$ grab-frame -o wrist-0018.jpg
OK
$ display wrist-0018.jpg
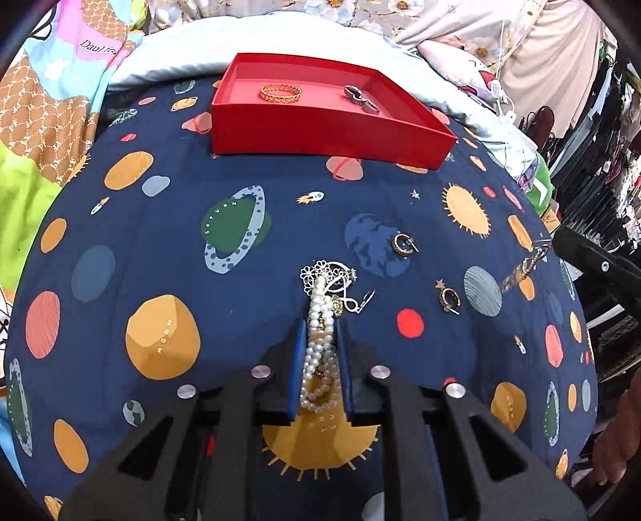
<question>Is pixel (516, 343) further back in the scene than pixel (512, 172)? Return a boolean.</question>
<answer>false</answer>
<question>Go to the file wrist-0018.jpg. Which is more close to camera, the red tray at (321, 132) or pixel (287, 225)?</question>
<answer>pixel (287, 225)</answer>
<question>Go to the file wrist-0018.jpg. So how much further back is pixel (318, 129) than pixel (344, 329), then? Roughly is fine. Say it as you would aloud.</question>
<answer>eight centimetres</answer>
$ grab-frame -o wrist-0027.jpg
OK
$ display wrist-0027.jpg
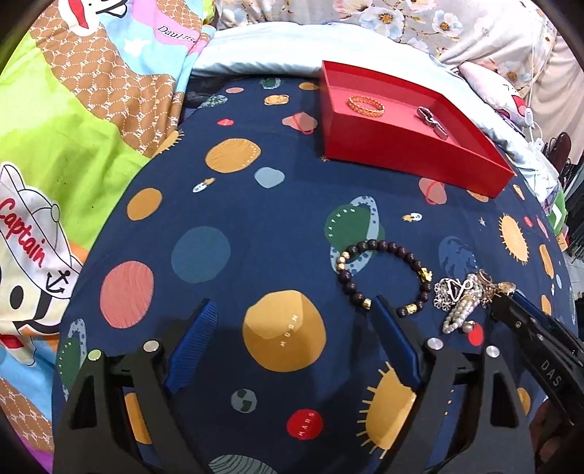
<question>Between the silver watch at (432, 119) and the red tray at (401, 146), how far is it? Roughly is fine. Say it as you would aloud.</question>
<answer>twenty-one centimetres</answer>
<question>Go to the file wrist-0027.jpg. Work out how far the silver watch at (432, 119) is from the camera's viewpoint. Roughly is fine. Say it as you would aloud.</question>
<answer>twenty-eight centimetres</answer>
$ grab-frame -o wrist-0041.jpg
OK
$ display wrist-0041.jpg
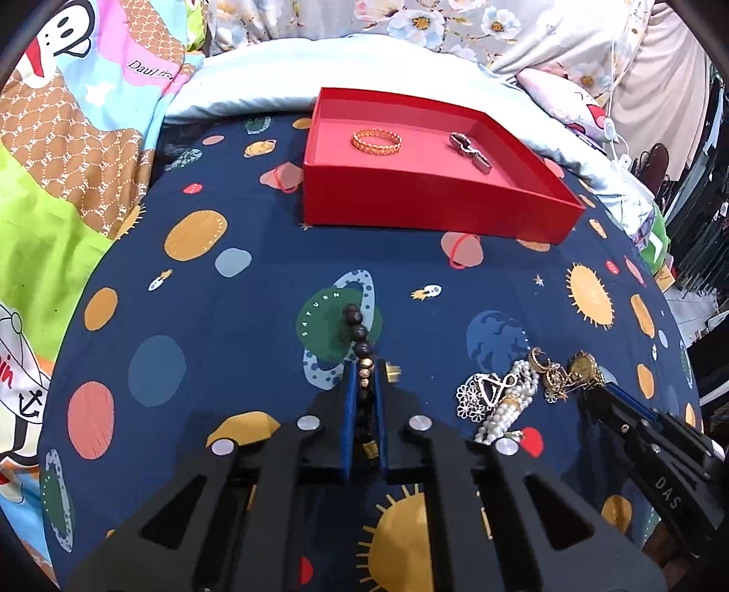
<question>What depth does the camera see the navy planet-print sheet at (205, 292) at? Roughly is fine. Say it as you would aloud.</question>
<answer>fifteen centimetres</answer>
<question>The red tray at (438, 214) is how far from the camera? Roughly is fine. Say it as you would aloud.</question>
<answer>nineteen centimetres</answer>
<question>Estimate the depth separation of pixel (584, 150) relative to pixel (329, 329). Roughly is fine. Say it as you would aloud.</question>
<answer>thirty-five centimetres</answer>
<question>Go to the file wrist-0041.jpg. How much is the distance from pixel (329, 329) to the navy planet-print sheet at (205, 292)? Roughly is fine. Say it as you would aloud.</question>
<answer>eight centimetres</answer>
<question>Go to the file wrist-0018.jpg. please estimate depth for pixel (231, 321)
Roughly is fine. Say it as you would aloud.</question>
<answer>twelve centimetres</answer>
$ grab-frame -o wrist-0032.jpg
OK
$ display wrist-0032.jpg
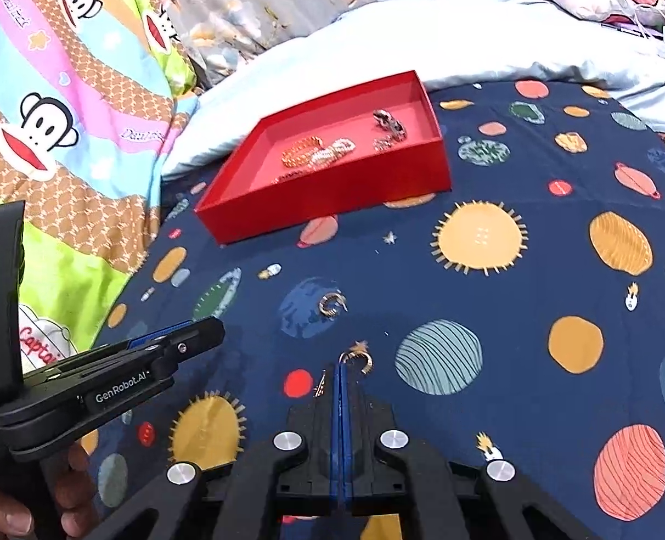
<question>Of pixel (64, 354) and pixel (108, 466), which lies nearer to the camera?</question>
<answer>pixel (108, 466)</answer>
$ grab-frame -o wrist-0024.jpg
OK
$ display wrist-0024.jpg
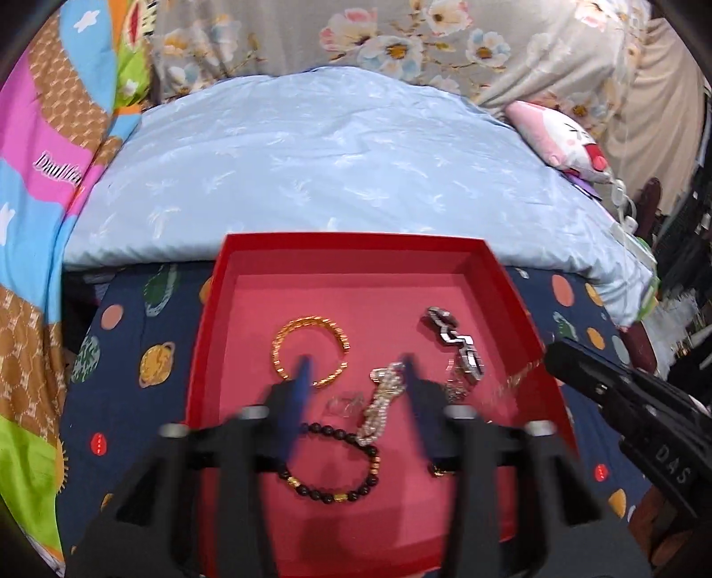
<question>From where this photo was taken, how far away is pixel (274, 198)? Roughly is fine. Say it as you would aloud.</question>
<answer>twenty-seven centimetres</answer>
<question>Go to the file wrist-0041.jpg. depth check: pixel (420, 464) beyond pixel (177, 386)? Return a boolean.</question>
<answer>false</answer>
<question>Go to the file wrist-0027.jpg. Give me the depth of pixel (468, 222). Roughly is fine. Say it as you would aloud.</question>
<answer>eighteen centimetres</answer>
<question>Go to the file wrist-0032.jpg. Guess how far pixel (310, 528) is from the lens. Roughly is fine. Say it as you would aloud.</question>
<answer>fourteen centimetres</answer>
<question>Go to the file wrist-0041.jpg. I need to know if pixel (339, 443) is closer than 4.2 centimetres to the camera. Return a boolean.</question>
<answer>false</answer>
